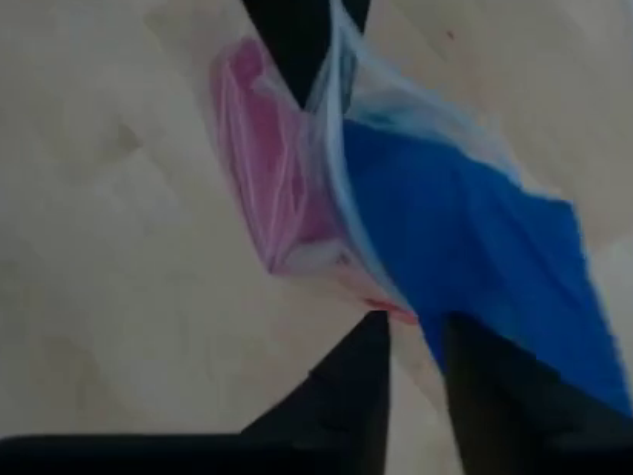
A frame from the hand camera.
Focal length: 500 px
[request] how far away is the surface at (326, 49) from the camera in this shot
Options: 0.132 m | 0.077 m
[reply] 0.132 m
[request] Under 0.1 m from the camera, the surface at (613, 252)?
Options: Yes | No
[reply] No
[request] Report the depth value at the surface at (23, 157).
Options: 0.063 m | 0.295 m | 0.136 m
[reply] 0.295 m
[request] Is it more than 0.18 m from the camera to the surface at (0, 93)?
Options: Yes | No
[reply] Yes
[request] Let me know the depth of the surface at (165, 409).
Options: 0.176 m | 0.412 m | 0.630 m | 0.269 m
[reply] 0.269 m
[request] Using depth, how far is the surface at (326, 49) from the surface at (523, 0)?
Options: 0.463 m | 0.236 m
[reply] 0.236 m
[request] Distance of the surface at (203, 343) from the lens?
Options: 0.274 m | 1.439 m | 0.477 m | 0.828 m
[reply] 0.274 m
